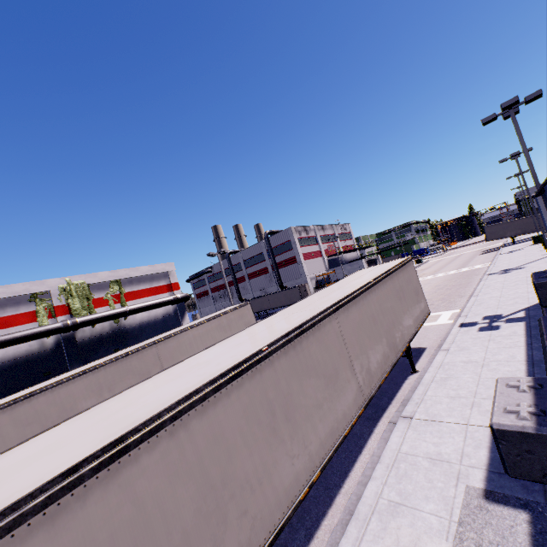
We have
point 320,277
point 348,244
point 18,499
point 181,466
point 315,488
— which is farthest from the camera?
point 348,244

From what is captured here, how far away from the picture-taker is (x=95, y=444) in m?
3.49

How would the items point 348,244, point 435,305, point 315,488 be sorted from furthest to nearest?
point 348,244, point 435,305, point 315,488

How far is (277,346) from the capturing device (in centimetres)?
555

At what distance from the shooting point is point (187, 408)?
401 cm

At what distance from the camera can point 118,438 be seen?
132 inches

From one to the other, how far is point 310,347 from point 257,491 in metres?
2.83

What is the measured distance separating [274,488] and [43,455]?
11.6ft

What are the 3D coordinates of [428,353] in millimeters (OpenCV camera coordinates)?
(6780, 3493, 11953)

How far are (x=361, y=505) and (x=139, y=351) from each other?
42.7ft

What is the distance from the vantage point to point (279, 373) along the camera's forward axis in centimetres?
543

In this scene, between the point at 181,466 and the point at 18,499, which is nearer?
the point at 18,499

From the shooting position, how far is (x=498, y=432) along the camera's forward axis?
4.81 metres

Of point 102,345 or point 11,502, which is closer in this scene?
point 11,502

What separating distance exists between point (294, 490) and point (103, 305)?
2779cm

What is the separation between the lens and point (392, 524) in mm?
4883

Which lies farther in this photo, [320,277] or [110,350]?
[320,277]

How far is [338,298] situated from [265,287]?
5251 cm

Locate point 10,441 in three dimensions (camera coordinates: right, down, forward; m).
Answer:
(-10.36, 6.62, 10.78)

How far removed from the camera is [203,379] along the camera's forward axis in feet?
15.3

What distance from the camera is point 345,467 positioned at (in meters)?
6.84

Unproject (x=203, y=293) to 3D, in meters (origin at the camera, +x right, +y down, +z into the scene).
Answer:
(-19.63, 5.66, 77.06)

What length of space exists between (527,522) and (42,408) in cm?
1574
